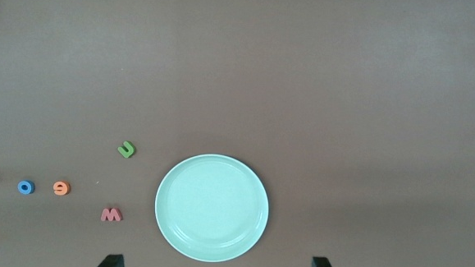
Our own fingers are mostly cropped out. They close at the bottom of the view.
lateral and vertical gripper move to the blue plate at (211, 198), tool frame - Left 40 millimetres, down 77 millimetres
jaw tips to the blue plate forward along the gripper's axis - 402 millimetres
